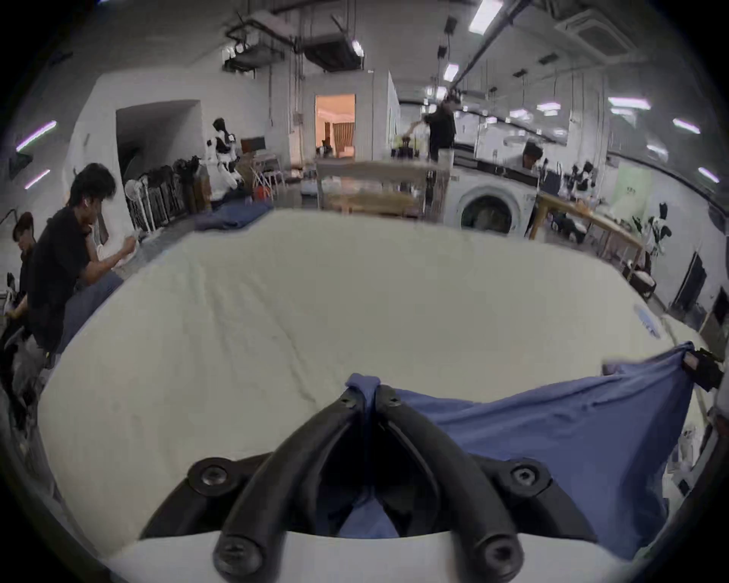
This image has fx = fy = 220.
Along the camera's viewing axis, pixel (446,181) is 109.2 cm out.
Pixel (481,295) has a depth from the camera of 41.5 cm.
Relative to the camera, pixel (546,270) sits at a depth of 52.1 cm.
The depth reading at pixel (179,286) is 38.6 cm.
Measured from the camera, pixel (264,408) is 22.1 cm away.
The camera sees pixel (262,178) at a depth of 352.4 cm.
